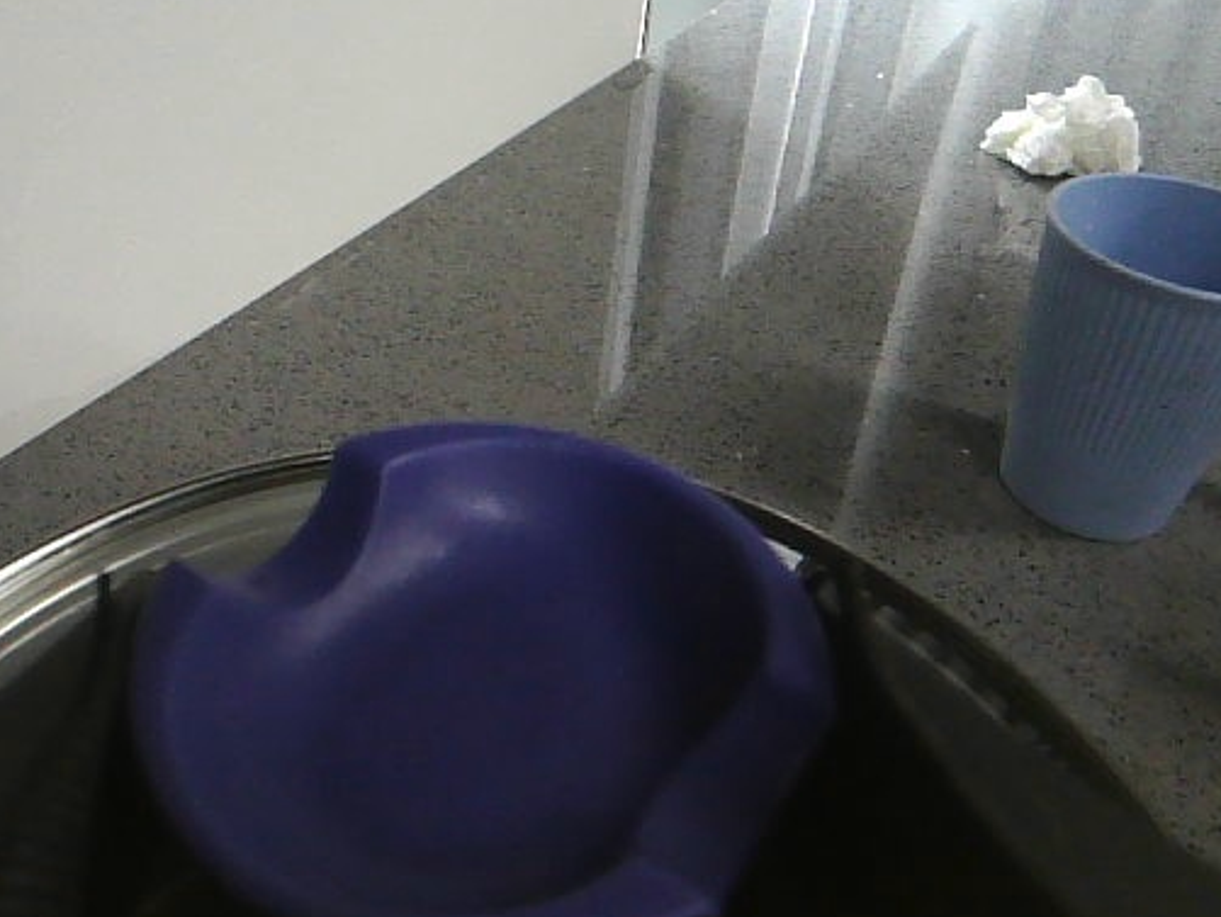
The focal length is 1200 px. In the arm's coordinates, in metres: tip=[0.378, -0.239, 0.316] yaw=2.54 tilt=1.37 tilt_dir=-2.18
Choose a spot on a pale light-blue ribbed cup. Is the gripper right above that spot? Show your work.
Pale light-blue ribbed cup: pixel (1144, 334)
Going straight down, the gripper lands at: (483, 670)
Error right in the image ≈ 0.197 m
Error up in the image ≈ 0.210 m
Image right, in the arm's axes = (cos(yaw), sin(yaw)) = (cos(2.54), sin(2.54)) = (-0.824, 0.566)
Image up, in the arm's axes = (-sin(yaw), cos(yaw)) = (-0.566, -0.824)
Move = error right * image right + error up * image up = 0.197 * (-0.824, 0.566) + 0.210 * (-0.566, -0.824) = (-0.281, -0.062) m
Goal = tip + move = (0.378, -0.239) + (-0.281, -0.062) = (0.097, -0.301) m
Length of the move = sqrt((-0.281)^2 + (-0.062)^2) = 0.288 m
Lined up (within 0.02 m)? 0.288 >= 0.02, so no
